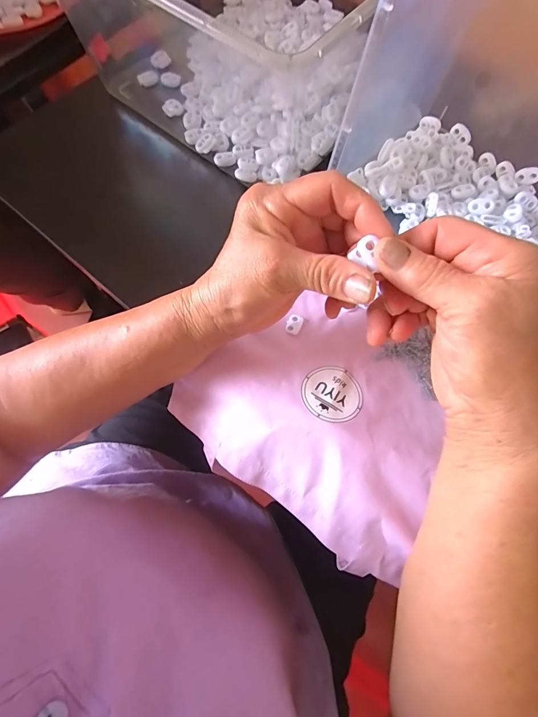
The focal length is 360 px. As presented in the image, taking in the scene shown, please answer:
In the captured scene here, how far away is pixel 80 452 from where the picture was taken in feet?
1.434

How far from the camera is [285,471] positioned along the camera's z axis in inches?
10.98

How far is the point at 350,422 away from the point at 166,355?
144 millimetres

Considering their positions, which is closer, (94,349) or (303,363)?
(94,349)

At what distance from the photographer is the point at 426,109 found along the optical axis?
1.210 ft

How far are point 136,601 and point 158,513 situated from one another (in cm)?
11.9

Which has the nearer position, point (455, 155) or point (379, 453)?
point (379, 453)

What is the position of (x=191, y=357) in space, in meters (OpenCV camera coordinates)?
(-0.058, -0.001, 0.271)

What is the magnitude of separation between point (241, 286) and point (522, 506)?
0.190 metres

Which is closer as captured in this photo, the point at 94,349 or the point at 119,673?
the point at 119,673

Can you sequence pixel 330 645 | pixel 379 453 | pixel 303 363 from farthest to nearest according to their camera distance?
pixel 330 645 → pixel 303 363 → pixel 379 453

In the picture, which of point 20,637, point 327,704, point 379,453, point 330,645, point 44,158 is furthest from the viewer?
point 330,645

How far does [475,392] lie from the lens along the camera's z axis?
0.186 m

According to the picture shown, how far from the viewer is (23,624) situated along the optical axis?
17.3cm

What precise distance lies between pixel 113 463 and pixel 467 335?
15.45 inches

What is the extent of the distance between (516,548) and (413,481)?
78mm

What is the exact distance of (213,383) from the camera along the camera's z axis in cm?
29.2

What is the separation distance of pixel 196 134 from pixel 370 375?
0.998ft

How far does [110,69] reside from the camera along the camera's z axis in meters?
0.404

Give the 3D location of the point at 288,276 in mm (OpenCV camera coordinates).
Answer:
(11, -47, 208)

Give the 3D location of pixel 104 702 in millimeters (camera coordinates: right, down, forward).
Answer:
(-73, 153, 161)

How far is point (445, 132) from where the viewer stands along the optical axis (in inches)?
14.67

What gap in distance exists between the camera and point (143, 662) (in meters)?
0.182
